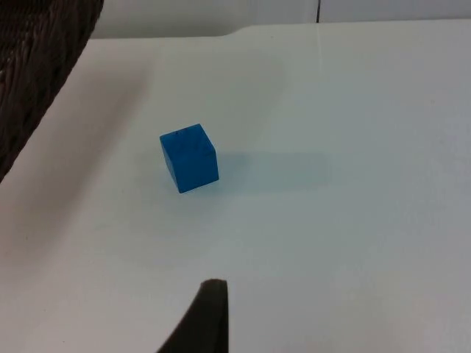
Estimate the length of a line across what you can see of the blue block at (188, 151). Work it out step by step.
Actual size ≈ 6.6 cm
Edge pixels: (181, 129), (200, 185)
Size in the image = √((200 − 181)² + (185 − 129)²) = 59 px
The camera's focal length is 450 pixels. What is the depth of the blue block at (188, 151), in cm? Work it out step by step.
Distance = focal length × actual size / size in the image = 450 × 6.6 / 59 = 50.3 cm
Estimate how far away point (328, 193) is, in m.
0.50
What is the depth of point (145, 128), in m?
0.59
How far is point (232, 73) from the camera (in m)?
0.66
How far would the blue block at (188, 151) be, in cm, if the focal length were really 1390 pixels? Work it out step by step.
Distance = focal length × actual size / size in the image = 1390 × 6.6 / 59 = 155.5 cm
